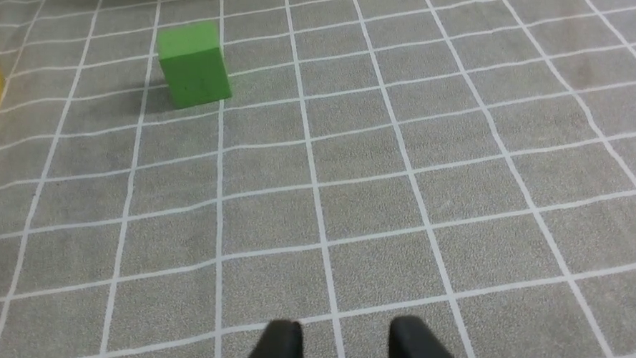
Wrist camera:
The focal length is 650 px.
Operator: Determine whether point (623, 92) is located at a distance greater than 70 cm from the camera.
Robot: no
